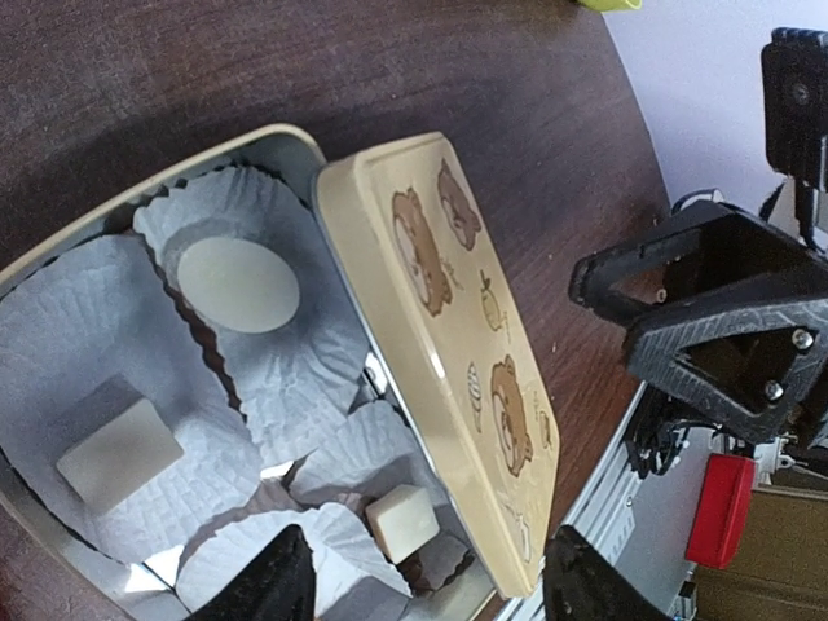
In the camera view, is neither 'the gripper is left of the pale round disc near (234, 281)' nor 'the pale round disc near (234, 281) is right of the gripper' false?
No.
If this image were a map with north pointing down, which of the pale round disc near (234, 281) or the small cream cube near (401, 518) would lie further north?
The small cream cube.
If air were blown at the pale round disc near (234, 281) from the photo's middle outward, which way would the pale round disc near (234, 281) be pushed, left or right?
Left.
